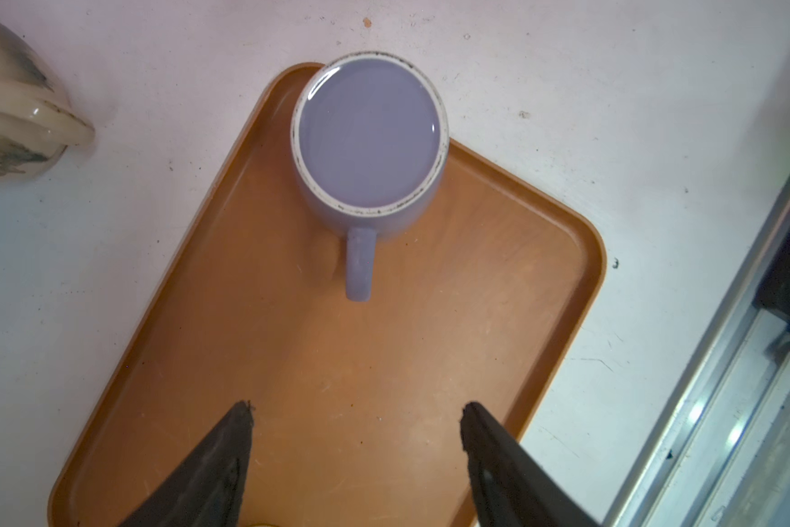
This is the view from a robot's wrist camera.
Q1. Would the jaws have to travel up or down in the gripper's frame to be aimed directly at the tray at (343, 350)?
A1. To aim directly at the tray at (343, 350), the end effector must shift, in its own frame, down.

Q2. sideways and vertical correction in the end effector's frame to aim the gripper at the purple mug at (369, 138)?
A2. The gripper should go 0.6 centimeters right and 6.7 centimeters up.

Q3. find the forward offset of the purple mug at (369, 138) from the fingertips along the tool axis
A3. 8.7 centimeters or so.

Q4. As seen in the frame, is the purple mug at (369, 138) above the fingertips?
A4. Yes.

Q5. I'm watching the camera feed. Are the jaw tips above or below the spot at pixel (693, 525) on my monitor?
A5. The jaw tips appear above the spot at pixel (693, 525) in the 2D image.

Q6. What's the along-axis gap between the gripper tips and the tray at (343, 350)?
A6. Still 10.6 centimeters.

